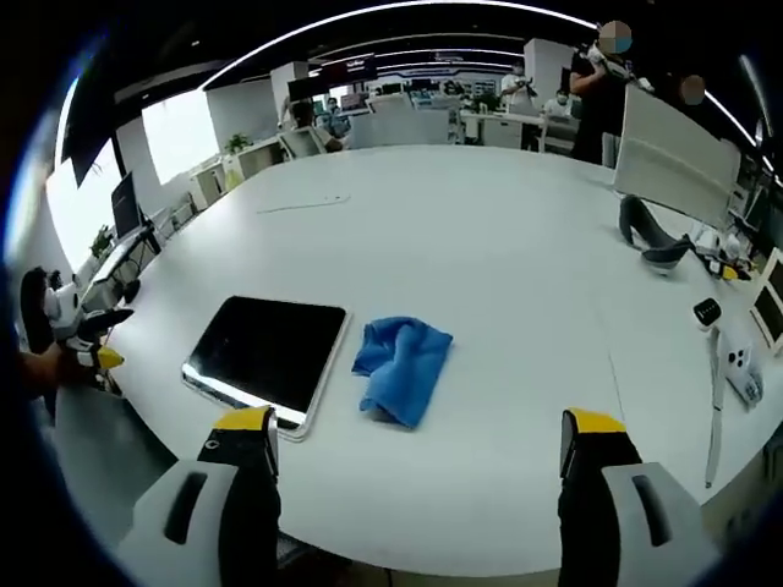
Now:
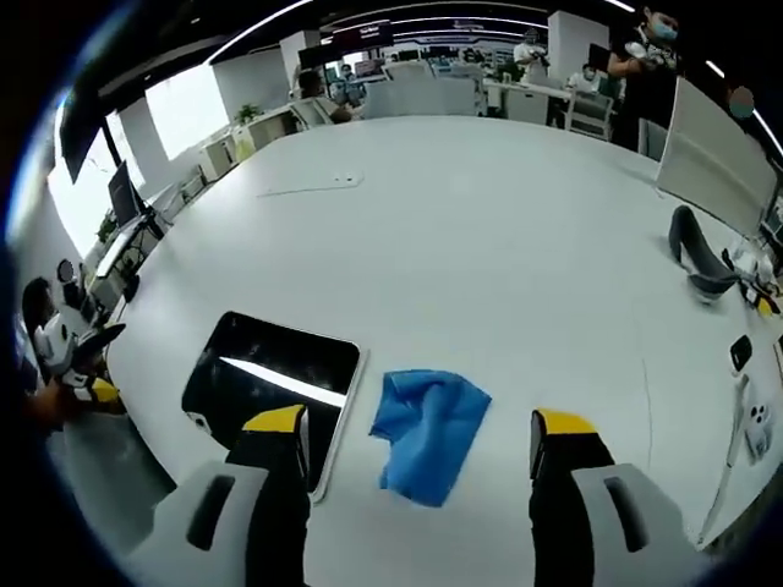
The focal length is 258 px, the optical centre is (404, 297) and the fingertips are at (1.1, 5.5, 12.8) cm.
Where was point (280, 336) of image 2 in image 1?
[278, 310]
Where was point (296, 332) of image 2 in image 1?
[294, 304]
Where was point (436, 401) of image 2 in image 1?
[406, 337]
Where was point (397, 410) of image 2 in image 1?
[375, 350]
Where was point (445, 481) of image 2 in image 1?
[419, 404]
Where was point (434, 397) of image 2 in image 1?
[405, 334]
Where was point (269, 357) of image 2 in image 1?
[267, 327]
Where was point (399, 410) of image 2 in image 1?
[377, 350]
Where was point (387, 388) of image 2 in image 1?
[367, 335]
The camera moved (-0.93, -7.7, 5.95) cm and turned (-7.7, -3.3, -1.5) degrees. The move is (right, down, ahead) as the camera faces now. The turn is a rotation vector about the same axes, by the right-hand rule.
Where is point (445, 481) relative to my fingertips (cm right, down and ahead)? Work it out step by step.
Match in image 1: (419, 404)
Lens distortion: too large to triangulate
Depth by eye ≈ 16.1 cm
Right of the camera ≈ 3.2 cm
Down from the camera ≈ 14.3 cm
Offset = (right, down, depth) − fingertips = (3.2, 14.3, 16.1) − (1.1, 5.5, 12.8) = (2.1, 8.8, 3.3) cm
Between the fingers? no
